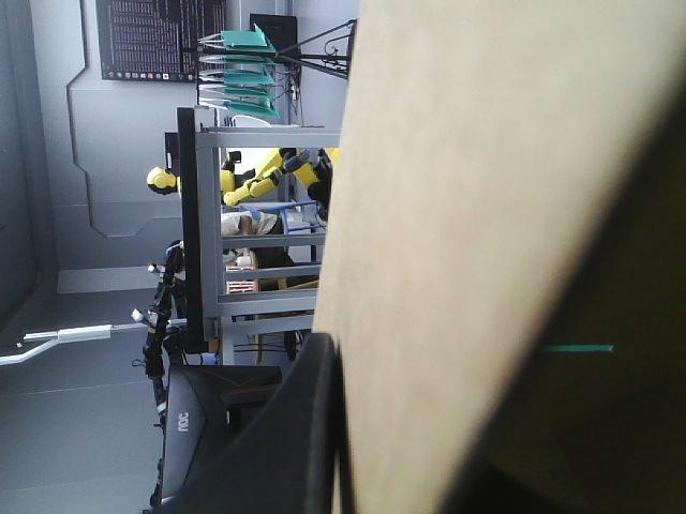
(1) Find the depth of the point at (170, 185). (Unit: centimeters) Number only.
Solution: 511.5
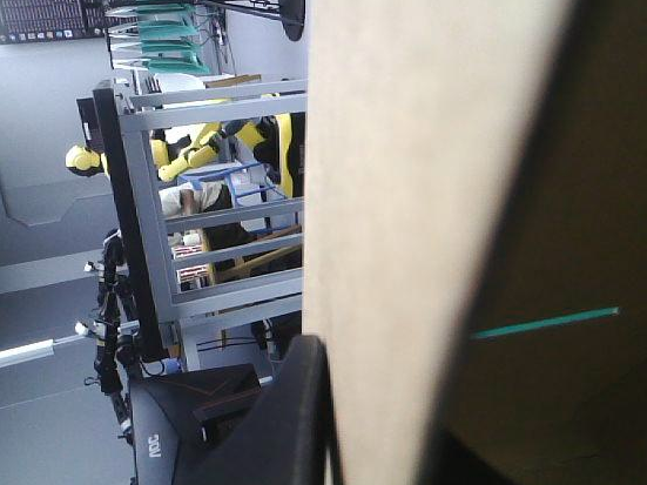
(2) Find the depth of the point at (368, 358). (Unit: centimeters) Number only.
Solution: 8.2
